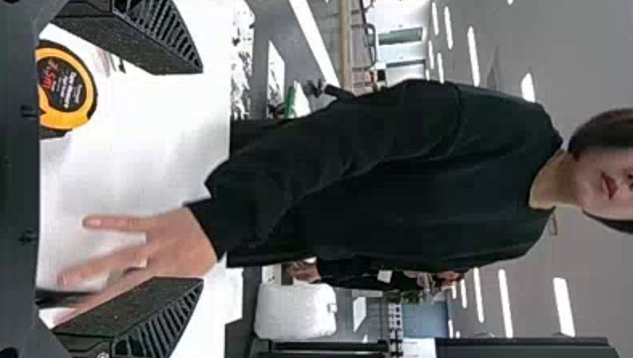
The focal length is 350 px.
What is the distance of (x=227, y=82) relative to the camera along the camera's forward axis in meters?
0.67

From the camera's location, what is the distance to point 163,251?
1.273 ft

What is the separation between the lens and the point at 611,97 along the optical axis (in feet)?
8.63

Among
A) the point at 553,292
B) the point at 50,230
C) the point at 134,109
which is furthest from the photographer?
the point at 553,292

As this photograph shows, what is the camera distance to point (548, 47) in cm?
368.6

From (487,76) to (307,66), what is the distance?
3726 millimetres

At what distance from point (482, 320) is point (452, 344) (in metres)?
7.01

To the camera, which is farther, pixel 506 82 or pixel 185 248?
pixel 506 82

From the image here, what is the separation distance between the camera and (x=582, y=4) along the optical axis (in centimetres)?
297.2

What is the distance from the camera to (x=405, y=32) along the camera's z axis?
10.74m

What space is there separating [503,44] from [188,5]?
229.26 inches

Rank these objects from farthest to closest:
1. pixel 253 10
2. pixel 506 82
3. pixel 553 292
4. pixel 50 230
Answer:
pixel 506 82 > pixel 553 292 > pixel 253 10 > pixel 50 230

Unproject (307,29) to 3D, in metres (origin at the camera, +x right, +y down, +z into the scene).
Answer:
(-0.105, -1.828, 4.235)

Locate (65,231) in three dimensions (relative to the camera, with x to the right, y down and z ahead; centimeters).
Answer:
(-23.8, 5.0, 33.9)

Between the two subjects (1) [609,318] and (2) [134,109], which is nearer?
(2) [134,109]

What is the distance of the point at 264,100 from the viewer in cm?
288.4

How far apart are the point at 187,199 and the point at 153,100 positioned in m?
0.15

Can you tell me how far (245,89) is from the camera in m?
2.54

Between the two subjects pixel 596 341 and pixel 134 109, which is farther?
pixel 596 341

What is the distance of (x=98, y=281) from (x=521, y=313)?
6047mm

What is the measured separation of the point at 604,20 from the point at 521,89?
6.497 ft

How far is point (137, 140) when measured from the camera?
0.44m

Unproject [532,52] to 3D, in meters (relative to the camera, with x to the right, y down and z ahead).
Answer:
(2.654, -1.561, 4.120)
